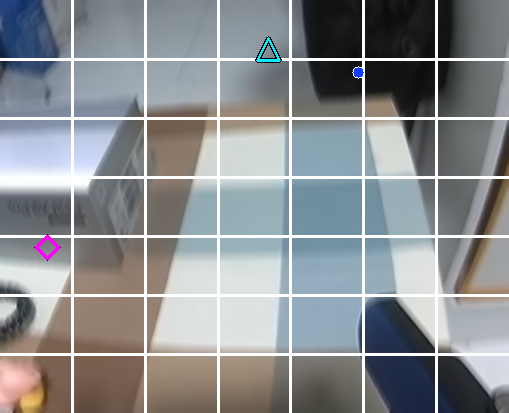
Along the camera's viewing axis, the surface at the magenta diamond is 10.6 in out.
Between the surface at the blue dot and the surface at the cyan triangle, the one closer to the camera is the surface at the blue dot.
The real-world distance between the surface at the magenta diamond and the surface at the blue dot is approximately 15.3 in.
